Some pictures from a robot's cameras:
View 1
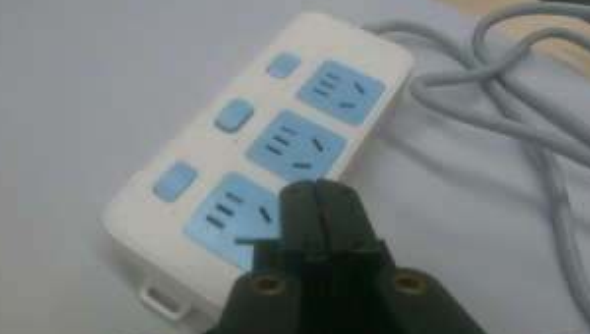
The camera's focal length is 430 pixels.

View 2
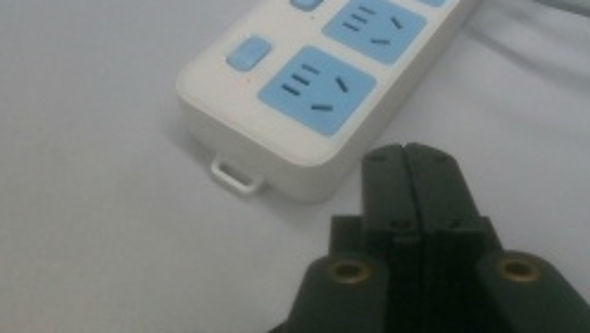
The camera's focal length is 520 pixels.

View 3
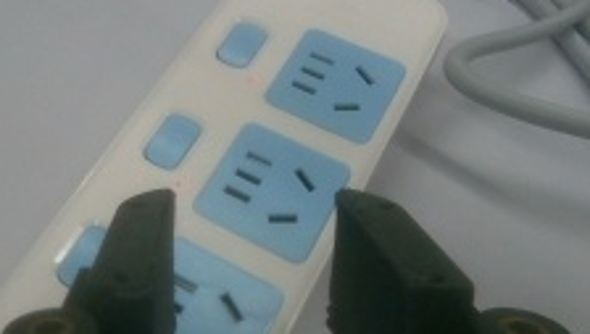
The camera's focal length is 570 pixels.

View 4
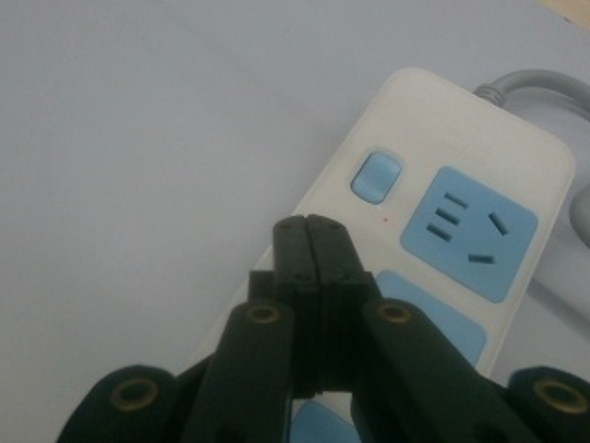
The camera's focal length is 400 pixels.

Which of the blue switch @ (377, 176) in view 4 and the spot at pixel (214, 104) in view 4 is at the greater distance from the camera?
It's the spot at pixel (214, 104) in view 4.
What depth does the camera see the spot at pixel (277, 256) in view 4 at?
I'd say 3.4 inches.
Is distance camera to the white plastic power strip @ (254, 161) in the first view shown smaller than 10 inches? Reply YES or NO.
YES
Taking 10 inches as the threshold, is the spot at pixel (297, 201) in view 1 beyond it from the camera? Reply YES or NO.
NO
